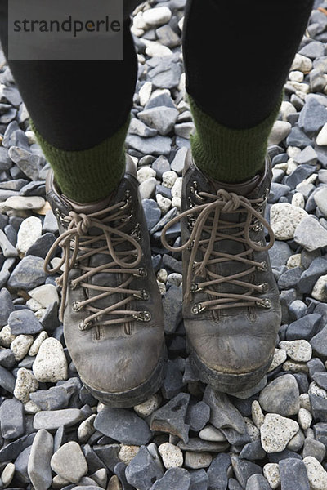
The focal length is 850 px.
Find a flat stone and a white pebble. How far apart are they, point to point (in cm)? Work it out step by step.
Flat stone: pixel (123, 426), depth ≈ 91.8 cm
White pebble: pixel (50, 362), depth ≈ 97.6 cm
Difference in the image plane ≈ 10.6 cm
Depth difference = 97.6 - 91.8 = 5.8 cm
Straight-line distance = √(difference in the image plane² + depth difference²) = √(10.6² + 5.8²) = 12.1 cm
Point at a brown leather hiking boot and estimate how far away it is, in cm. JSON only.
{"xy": [109, 294], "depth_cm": 93.4}
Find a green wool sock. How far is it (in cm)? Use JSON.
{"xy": [87, 167], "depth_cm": 85.1}
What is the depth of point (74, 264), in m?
0.948
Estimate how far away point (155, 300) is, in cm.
96.8
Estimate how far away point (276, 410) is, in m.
0.926
